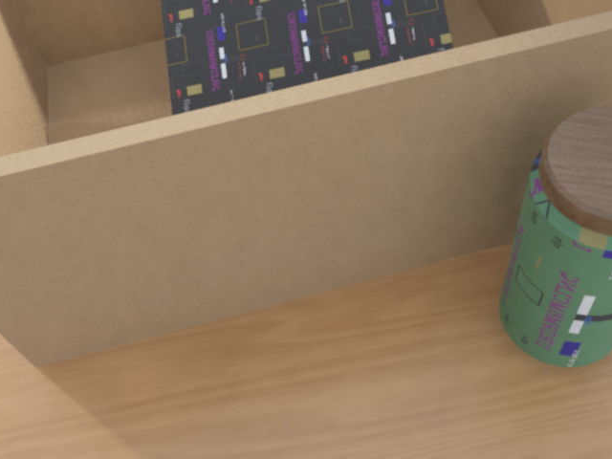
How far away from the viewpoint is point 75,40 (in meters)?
0.60

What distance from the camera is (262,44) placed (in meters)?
0.48

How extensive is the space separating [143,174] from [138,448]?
174mm

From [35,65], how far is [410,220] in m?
0.35

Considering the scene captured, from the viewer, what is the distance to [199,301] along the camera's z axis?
1.404 feet

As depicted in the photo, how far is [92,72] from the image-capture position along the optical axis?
1.967ft

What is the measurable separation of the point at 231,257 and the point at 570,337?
193 mm

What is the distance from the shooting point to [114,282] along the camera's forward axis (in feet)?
1.29

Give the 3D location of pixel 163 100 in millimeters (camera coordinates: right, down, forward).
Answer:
(-116, -105, 570)

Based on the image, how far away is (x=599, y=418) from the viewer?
386mm

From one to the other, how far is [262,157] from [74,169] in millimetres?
87

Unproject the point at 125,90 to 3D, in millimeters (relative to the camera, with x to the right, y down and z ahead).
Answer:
(-150, -116, 582)

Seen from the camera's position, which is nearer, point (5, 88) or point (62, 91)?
point (5, 88)

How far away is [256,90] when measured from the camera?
1.569 feet

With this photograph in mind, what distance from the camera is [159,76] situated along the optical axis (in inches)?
23.14

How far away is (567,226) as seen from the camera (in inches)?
12.03

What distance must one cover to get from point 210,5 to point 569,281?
319 mm

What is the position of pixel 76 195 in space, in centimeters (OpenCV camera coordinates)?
(-10.8, -1.6, 33.0)

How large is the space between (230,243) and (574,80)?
0.658ft
